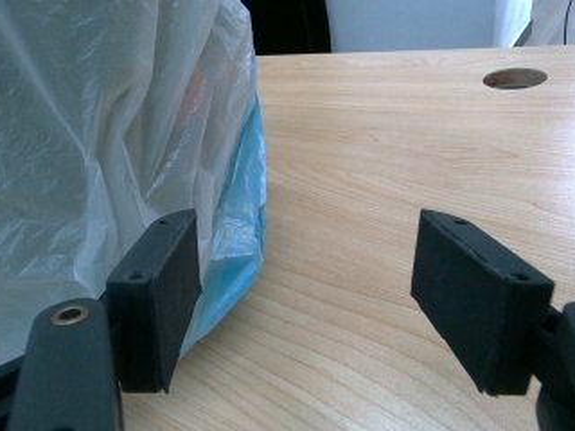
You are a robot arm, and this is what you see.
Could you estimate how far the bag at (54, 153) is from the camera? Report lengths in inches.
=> 4.6
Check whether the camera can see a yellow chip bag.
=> No.
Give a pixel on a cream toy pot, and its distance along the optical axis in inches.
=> Not in view.
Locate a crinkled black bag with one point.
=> No crinkled black bag in this image.
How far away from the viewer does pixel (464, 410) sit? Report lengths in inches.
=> 5.8
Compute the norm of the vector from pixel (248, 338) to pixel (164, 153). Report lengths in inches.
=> 3.9
